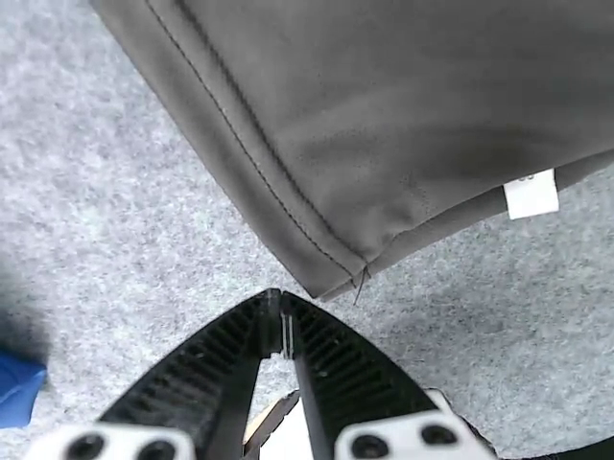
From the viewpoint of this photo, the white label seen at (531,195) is 14 cm away.
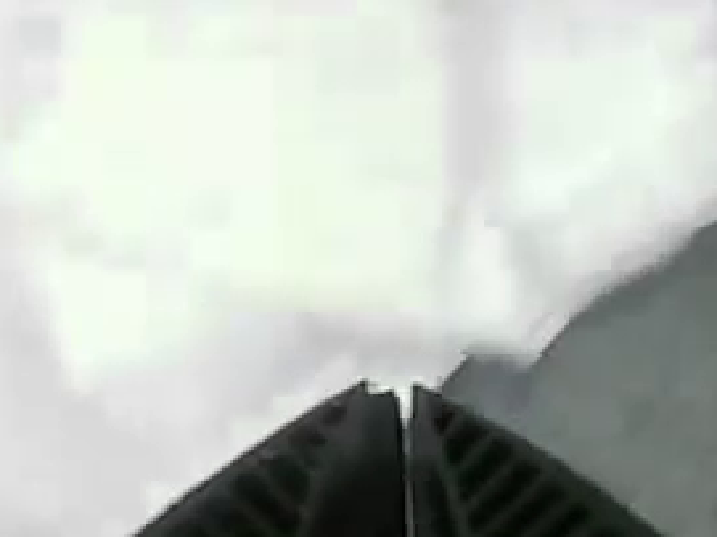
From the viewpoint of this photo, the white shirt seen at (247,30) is 20 cm away.
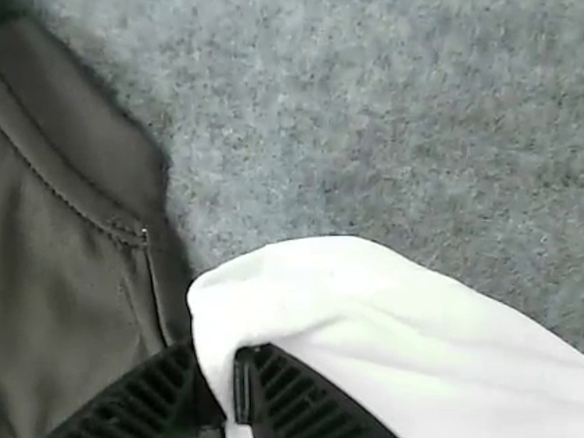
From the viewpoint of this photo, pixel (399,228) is 17 cm away.
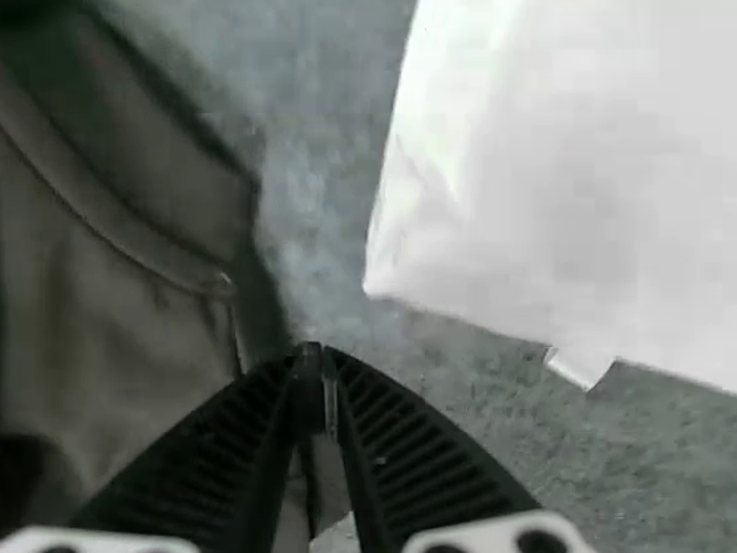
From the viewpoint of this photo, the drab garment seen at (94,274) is 11 cm away.
